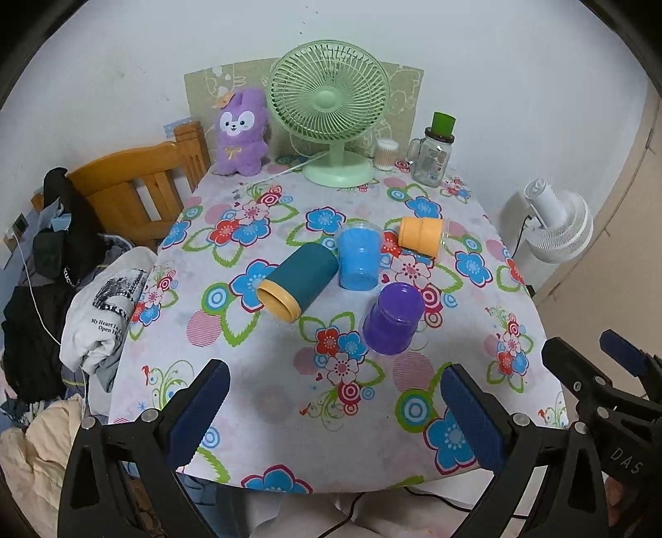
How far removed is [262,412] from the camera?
0.27 m

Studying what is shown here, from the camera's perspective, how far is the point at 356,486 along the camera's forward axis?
0.716 feet

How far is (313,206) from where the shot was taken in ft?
1.60

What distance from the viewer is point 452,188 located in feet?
1.89

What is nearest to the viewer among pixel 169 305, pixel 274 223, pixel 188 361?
pixel 188 361

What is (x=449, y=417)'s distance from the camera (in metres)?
0.27

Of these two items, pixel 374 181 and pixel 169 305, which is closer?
pixel 169 305

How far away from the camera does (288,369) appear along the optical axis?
0.984 ft

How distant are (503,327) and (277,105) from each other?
0.55m

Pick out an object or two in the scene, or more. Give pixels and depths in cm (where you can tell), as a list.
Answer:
- white fan (555,219)
- purple plush (240,133): 47.7 cm
- purple cup (393,320): 26.1 cm
- green desk fan (331,112): 36.1 cm
- wooden chair (133,186): 59.8 cm
- green lid (443,125): 43.8 cm

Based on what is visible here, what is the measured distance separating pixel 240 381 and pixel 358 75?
48.1 centimetres

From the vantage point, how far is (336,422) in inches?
10.39

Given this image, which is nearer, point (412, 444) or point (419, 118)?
point (412, 444)

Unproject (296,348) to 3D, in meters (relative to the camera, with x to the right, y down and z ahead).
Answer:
(-0.046, 0.077, 0.318)

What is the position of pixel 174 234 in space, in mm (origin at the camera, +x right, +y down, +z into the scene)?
(-320, -109, 434)

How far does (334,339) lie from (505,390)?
262 millimetres

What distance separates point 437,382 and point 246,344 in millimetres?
254

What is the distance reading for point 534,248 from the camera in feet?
2.13
